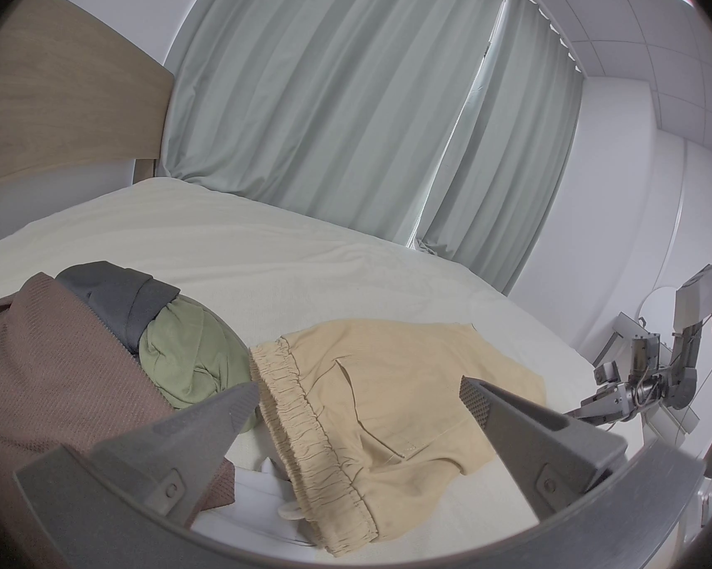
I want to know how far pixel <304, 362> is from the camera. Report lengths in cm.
17.5 cm or so.
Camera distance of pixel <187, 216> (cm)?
Estimated at 45.6 cm.
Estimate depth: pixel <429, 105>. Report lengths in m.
It's 0.915 m away.
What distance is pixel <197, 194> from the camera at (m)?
Its depth is about 0.666 m.
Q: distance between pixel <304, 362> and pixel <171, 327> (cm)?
My estimate is 12.3 cm.
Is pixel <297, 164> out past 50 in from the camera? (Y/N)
N.
